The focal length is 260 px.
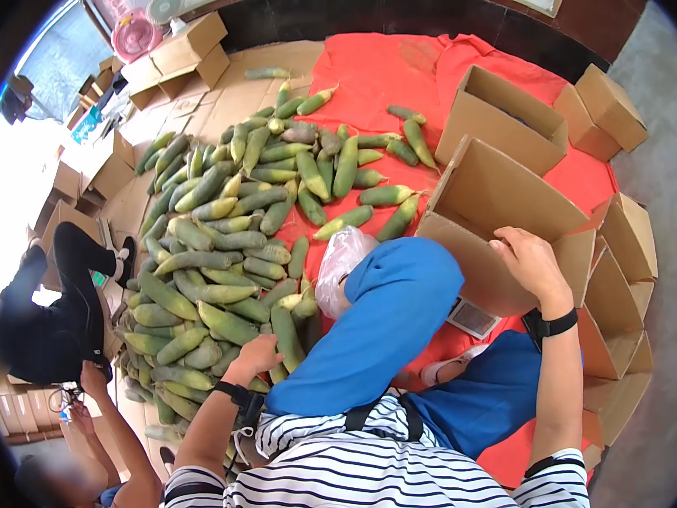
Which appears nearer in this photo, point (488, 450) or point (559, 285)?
point (559, 285)

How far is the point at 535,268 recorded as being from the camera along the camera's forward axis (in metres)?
0.275

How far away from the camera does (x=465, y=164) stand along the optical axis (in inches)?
19.12

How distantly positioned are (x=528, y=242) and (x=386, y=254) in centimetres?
20.6

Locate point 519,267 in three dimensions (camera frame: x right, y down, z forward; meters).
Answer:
(0.250, 0.016, 0.298)

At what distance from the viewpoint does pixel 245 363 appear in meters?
0.405

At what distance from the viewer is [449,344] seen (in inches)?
26.62

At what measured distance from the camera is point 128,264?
877 millimetres

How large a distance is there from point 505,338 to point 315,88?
1.166 m

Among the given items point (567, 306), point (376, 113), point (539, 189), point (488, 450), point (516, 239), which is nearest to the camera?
point (567, 306)

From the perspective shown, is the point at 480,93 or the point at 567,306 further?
the point at 480,93

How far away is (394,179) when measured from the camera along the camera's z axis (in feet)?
2.766

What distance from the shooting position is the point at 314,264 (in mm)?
792

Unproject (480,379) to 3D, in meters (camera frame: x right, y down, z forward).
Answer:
(0.248, 0.221, 0.371)

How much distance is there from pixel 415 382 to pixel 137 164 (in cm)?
160.2

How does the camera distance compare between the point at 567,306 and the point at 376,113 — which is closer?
the point at 567,306

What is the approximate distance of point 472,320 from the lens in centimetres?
64.3

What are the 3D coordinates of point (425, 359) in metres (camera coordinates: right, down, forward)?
(0.247, 0.305, 0.677)

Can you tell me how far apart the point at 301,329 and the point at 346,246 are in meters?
0.268

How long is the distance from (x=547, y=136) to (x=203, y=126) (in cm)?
143.6

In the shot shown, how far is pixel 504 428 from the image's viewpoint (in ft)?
0.891

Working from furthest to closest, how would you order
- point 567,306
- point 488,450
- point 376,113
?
point 376,113 > point 488,450 > point 567,306

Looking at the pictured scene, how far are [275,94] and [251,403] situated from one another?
1.241 meters
